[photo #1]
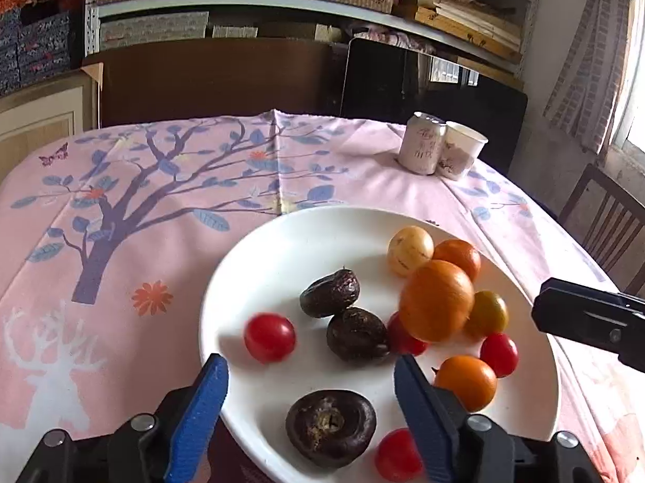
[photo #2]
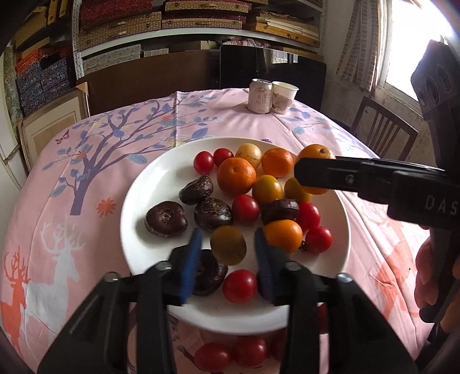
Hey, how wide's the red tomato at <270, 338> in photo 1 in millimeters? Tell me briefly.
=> Best guess: 30 mm.
